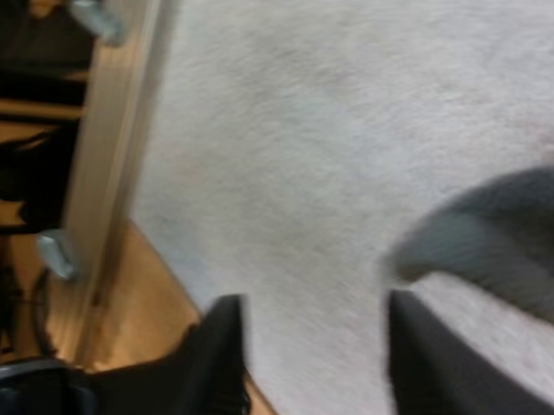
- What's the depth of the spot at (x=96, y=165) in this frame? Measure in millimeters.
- 498 millimeters
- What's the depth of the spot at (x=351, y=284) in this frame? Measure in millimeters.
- 294 millimeters
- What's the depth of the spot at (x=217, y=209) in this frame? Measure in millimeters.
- 382 millimeters
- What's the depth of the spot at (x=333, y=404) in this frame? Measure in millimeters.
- 305 millimeters
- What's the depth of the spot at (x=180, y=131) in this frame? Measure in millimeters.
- 416 millimeters
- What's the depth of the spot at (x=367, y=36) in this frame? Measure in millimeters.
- 282 millimeters
